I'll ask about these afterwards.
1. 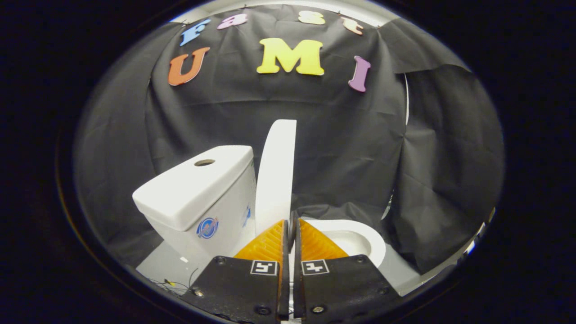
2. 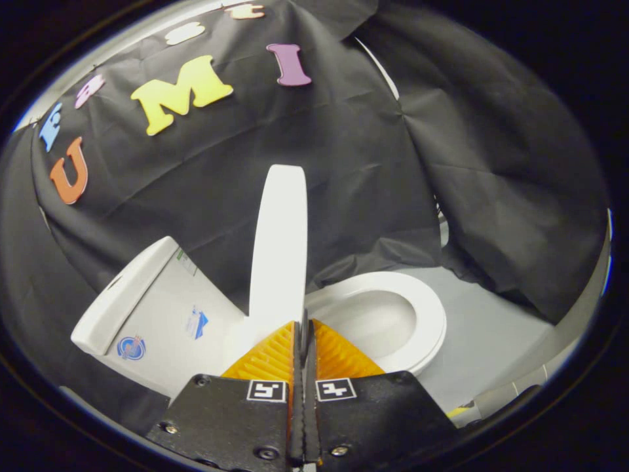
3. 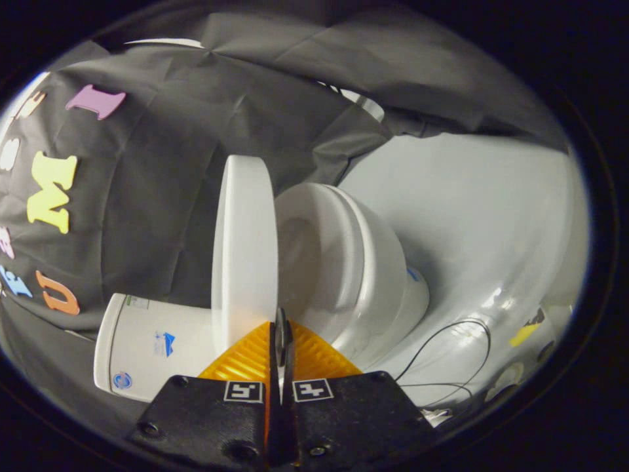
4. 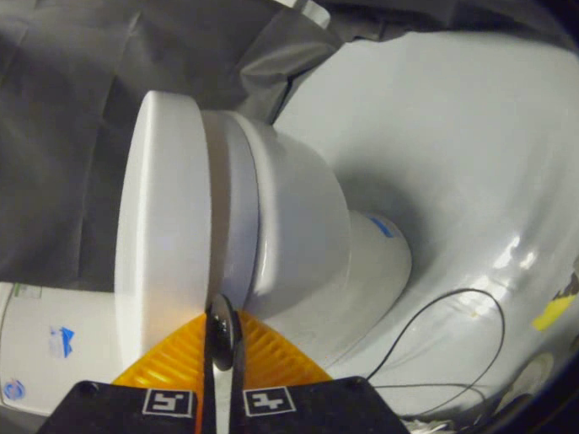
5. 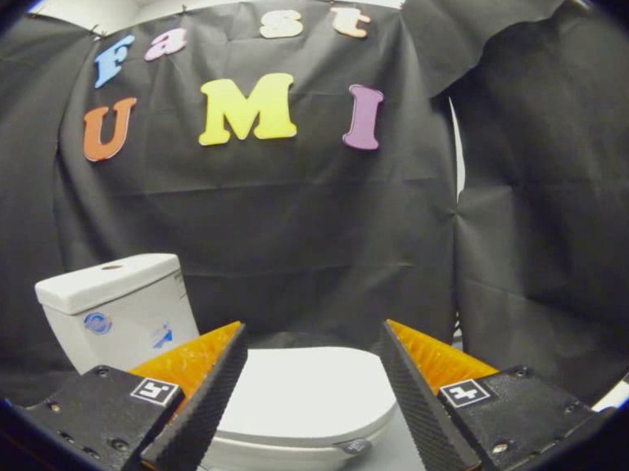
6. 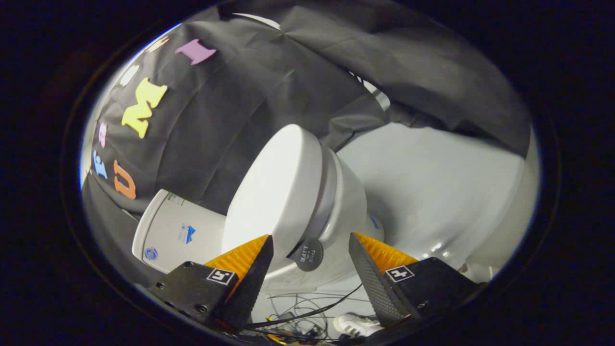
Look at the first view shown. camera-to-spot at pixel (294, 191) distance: 113.4 cm.
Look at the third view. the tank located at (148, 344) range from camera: 30.4 cm.
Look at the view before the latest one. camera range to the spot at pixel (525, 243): 58.2 cm.
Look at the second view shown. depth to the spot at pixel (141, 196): 69.3 cm.
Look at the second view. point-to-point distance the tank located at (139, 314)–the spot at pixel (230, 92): 91.7 cm.
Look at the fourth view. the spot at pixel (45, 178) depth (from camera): 64.5 cm.
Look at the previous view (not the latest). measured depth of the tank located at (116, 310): 33.5 cm.
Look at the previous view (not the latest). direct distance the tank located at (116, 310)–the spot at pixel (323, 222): 88.8 cm.
